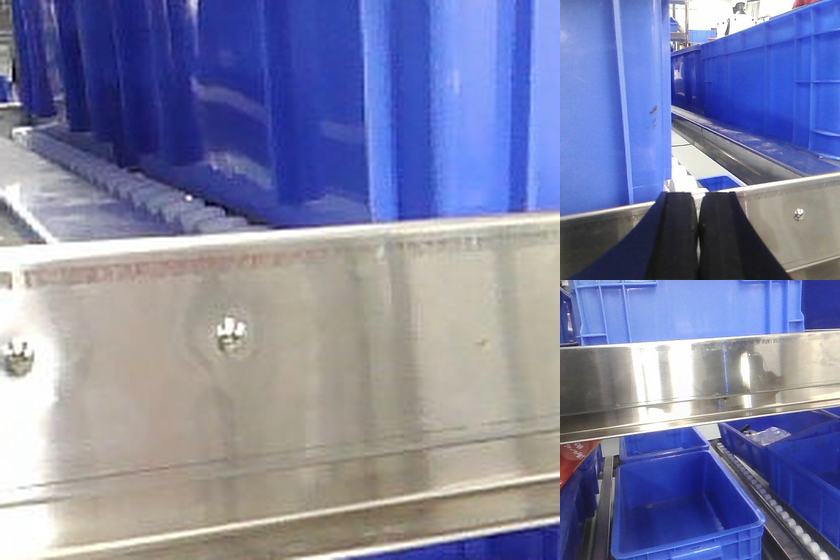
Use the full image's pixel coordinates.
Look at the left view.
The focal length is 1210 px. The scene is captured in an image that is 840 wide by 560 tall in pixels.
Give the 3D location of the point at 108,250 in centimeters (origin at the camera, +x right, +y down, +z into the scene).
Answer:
(-4.4, -0.7, 31.7)

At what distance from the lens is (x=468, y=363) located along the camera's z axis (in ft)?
1.19

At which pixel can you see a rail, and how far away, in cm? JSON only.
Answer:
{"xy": [522, 355], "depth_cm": 37.0}

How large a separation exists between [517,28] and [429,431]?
124 mm

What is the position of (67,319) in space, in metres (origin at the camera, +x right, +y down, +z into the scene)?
(-0.055, 0.010, 0.316)

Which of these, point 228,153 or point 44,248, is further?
point 228,153

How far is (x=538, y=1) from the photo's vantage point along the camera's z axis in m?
0.36

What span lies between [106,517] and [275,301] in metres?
0.08

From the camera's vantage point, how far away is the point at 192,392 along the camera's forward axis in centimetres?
33.3

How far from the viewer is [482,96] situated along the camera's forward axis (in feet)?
1.20

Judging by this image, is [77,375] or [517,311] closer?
[77,375]

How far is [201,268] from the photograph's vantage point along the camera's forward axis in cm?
32.7

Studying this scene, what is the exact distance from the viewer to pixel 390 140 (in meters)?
0.39

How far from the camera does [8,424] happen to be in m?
0.32

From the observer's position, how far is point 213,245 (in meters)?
0.33

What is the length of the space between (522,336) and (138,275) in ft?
0.40

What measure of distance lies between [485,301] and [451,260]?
18 mm
